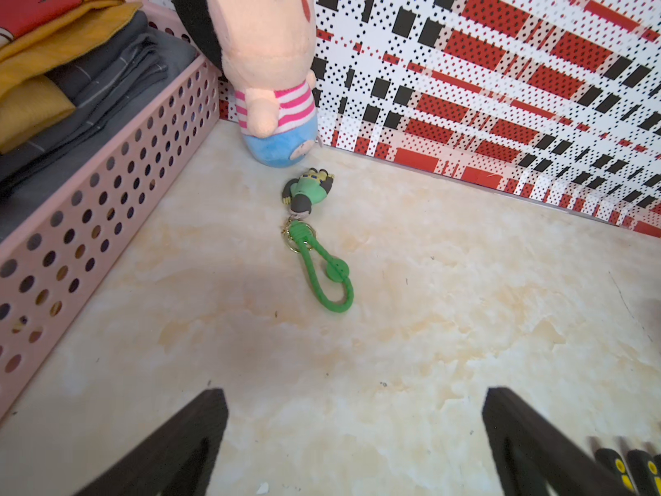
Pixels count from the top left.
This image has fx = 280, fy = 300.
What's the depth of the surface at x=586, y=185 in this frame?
The surface at x=586, y=185 is at a depth of 17.4 inches.
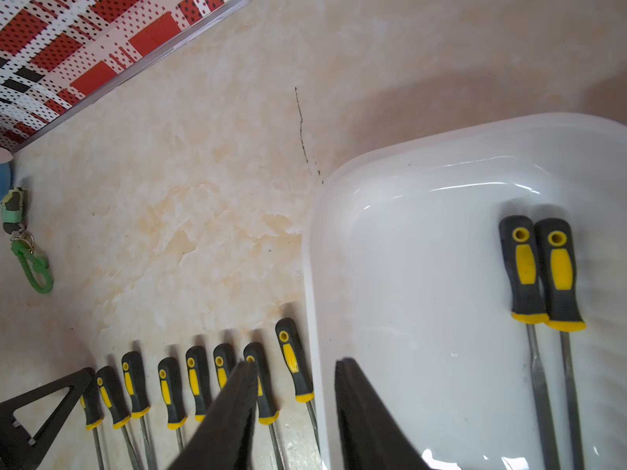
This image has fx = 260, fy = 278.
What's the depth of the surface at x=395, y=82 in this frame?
The surface at x=395, y=82 is at a depth of 8.3 inches.
